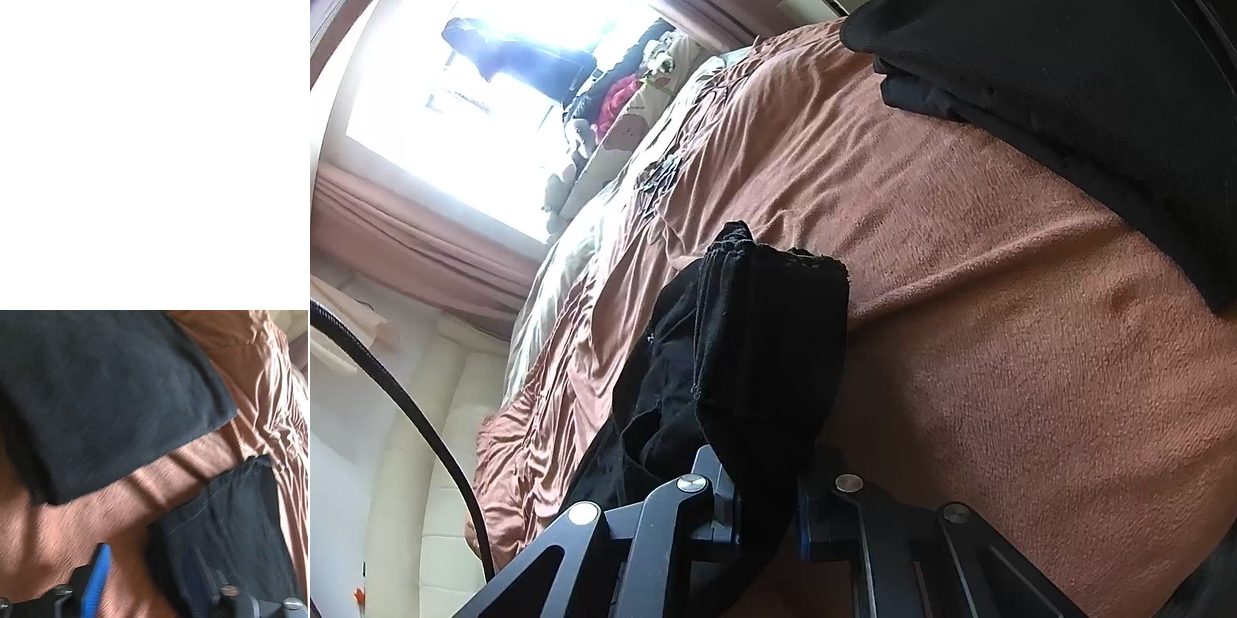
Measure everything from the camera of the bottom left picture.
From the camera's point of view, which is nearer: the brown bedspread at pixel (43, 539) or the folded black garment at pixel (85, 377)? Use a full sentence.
Comparing the brown bedspread at pixel (43, 539) with the folded black garment at pixel (85, 377), the nearer to the camera is the brown bedspread.
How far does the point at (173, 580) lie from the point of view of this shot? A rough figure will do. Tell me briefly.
The point at (173, 580) is at a depth of 138 millimeters.
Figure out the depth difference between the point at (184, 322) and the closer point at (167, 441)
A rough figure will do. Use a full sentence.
The camera's distance to the point at (184, 322) is greater than its distance to the point at (167, 441) by 180 millimeters.
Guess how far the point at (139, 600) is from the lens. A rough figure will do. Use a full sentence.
Measured from the camera, the point at (139, 600) is 125 millimeters away.
